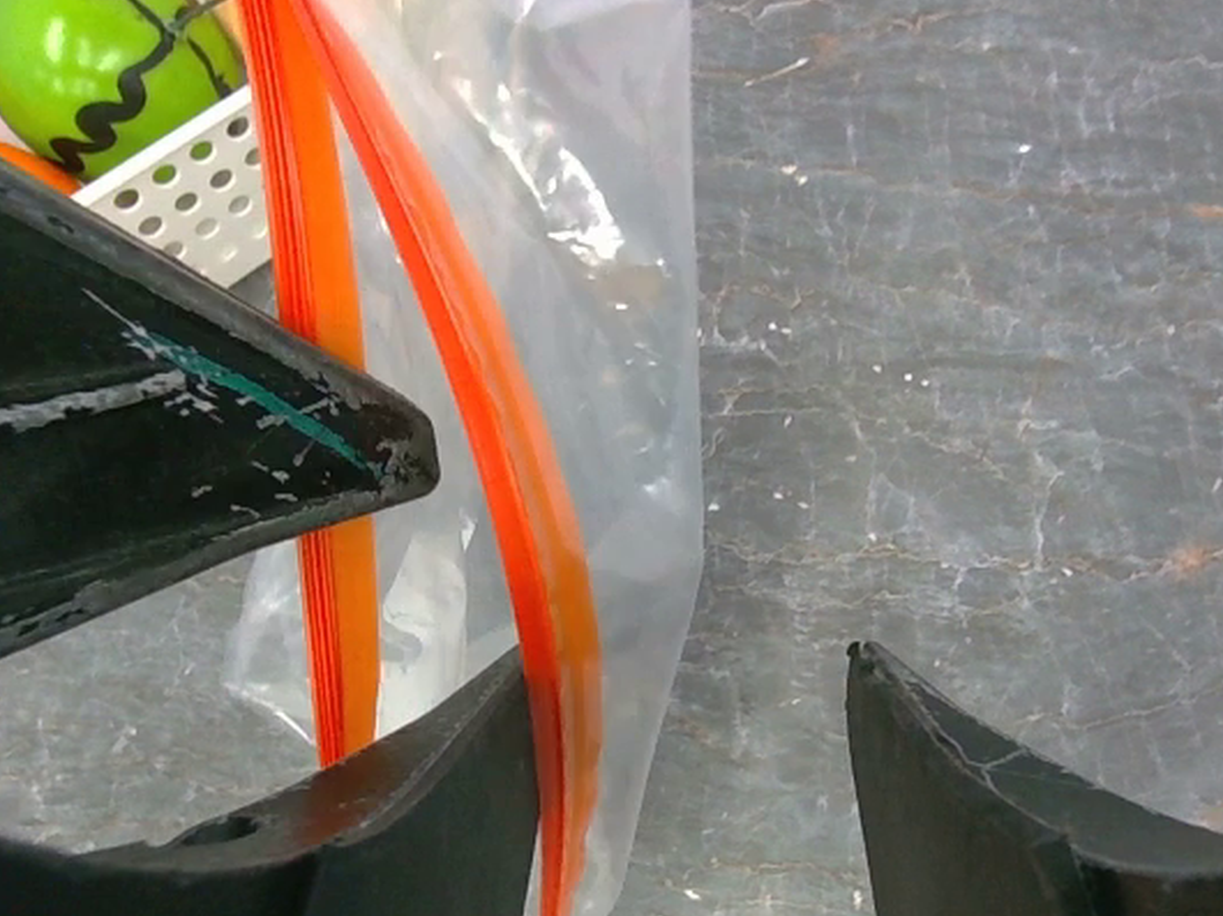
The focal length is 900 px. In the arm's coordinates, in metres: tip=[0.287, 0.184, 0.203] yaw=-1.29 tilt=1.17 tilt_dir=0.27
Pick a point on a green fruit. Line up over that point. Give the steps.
Green fruit: pixel (98, 65)
Where the gripper would land: (678, 741)
Error right in the image ~ -0.203 m
Error up in the image ~ 0.220 m
Image right, in the arm's axes = (cos(yaw), sin(yaw)) = (cos(-1.29), sin(-1.29)) = (0.277, -0.961)
Image up, in the arm's axes = (-sin(yaw), cos(yaw)) = (0.961, 0.277)
Move = error right * image right + error up * image up = -0.203 * (0.277, -0.961) + 0.220 * (0.961, 0.277) = (0.155, 0.256) m
New position = tip + move = (0.287, 0.184) + (0.155, 0.256) = (0.442, 0.440) m
Length of the move = sqrt(0.155**2 + 0.256**2) = 0.299 m
Already lined up (within 0.02 m)? 0.299 >= 0.02, so no
